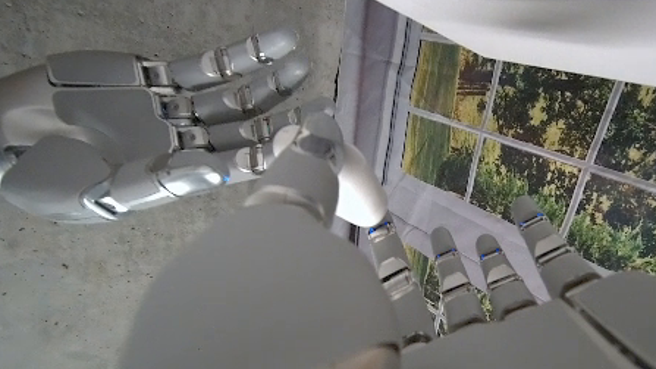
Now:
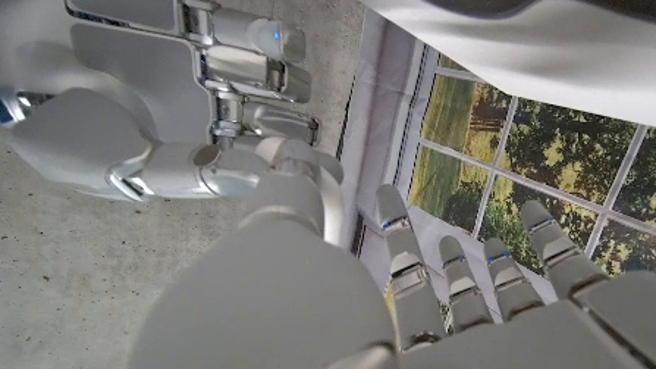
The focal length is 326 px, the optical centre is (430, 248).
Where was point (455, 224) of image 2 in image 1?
[448, 189]
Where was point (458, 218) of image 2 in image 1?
[451, 183]
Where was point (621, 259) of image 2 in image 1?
[603, 210]
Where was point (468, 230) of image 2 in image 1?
[461, 194]
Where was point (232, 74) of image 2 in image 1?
moved
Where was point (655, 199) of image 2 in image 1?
[633, 150]
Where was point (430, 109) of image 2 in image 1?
[418, 76]
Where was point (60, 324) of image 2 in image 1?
[84, 308]
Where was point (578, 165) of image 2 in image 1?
[562, 122]
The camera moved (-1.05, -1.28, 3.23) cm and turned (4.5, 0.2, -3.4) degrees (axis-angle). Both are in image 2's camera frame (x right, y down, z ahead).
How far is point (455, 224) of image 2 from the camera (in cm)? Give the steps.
In image 1: (448, 189)
Lens distortion: small
Corrected for the turn = (448, 189) rotated by (-4.5, -0.2, 3.4) degrees = (449, 216)
Shift in y = 216 - 224 = -8 px, too small to triangulate
Depth ~ 65.1 cm
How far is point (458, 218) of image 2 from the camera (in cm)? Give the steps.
In image 1: (451, 183)
Lens distortion: small
Corrected for the turn = (451, 183) rotated by (-4.5, -0.2, 3.4) degrees = (453, 211)
Shift in y = 211 - 218 = -7 px, too small to triangulate
Depth ~ 64.6 cm
